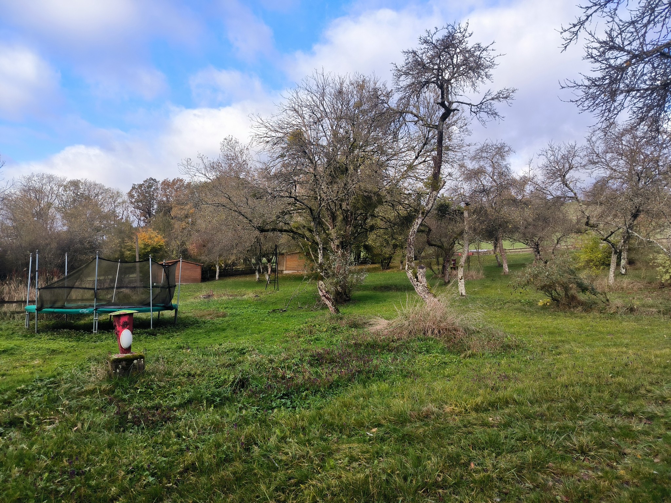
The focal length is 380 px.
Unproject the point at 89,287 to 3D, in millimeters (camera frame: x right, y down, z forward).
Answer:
(-6487, 948, 9969)

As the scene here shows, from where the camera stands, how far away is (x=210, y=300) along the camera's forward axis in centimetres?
1877

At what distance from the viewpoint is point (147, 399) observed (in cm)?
449

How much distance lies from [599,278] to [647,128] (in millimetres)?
14748

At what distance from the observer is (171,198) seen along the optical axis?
49844 millimetres

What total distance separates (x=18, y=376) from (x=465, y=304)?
1232cm

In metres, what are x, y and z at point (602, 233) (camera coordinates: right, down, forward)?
(13.60, -0.91, 19.25)

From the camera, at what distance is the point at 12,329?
9180mm

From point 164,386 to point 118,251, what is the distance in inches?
1331

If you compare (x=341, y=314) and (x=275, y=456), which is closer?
(x=275, y=456)

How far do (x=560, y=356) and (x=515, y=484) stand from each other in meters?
4.33

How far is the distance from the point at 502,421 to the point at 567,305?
968cm

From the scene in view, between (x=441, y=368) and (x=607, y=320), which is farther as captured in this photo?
(x=607, y=320)

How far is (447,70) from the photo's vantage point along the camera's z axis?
37.1 ft

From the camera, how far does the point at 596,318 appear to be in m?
10.1

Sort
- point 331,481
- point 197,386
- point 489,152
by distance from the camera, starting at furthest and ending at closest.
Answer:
1. point 489,152
2. point 197,386
3. point 331,481

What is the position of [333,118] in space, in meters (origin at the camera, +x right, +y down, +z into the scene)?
(-0.07, -5.50, 15.55)

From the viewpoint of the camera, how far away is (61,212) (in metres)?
30.9

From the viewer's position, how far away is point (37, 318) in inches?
352

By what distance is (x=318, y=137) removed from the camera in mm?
15352

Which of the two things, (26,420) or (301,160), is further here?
(301,160)

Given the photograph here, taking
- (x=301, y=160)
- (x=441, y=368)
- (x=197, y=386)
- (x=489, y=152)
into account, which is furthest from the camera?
(x=489, y=152)

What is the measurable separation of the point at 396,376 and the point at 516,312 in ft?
25.3
